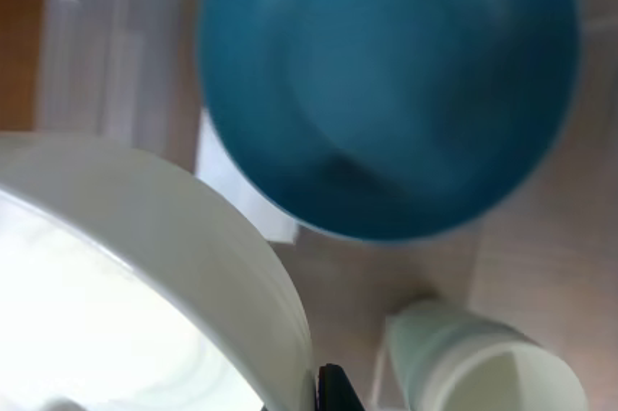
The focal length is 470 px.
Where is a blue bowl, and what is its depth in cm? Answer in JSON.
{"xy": [389, 69], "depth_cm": 29.8}
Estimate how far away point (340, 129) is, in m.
0.302
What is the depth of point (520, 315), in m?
0.353
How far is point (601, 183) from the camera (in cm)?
34.7
